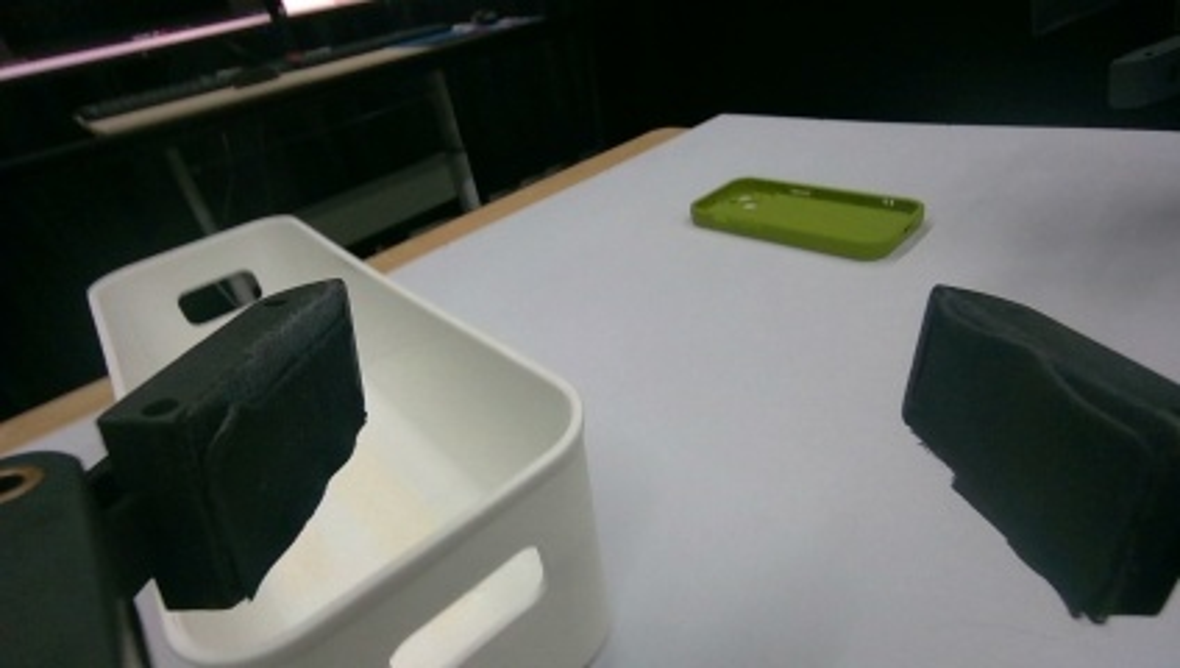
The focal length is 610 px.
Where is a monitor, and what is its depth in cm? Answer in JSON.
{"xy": [59, 34], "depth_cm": 125.2}
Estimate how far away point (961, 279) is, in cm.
34.5
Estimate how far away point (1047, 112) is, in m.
0.994
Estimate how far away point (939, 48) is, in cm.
108.7
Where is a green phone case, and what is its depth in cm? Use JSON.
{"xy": [850, 224], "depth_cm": 42.0}
